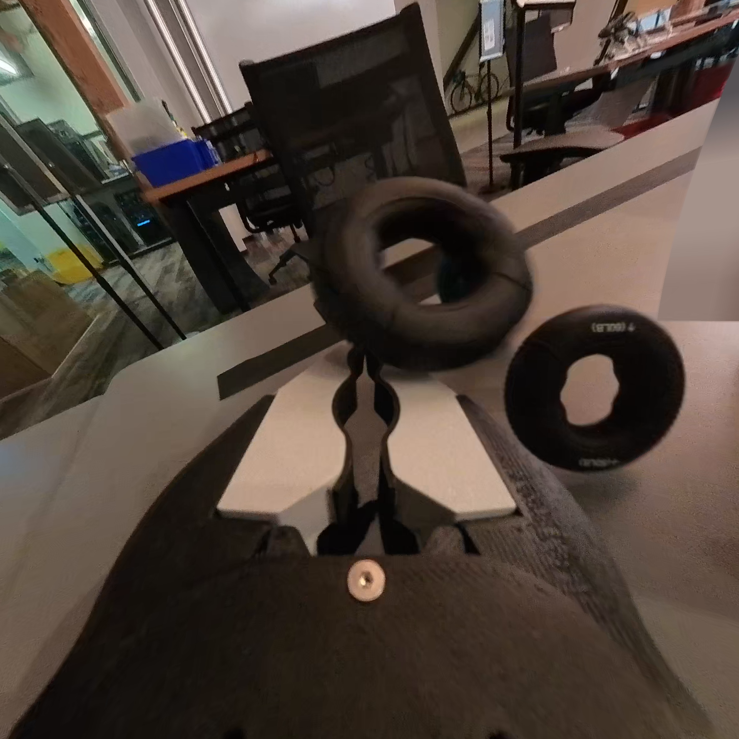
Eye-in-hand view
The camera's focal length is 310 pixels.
In this picture, how far from the camera is the grey table near [120, 460]? [centimetres]
Approx. 26.9 cm.
Does the dark strip near [280, 368] sit beyond the 70 cm mark from the camera? True or false?
False.
Could you check if the spot at pixel [581, 495] is closer to the camera than 20 cm? True or false?
True.
Give me the range from the camera to the spot at pixel [0, 139]. [centimetres]
Approx. 121.1 cm.
camera to the spot at pixel [5, 315] distance pls
[centimetres]
Approx. 224.3 cm.
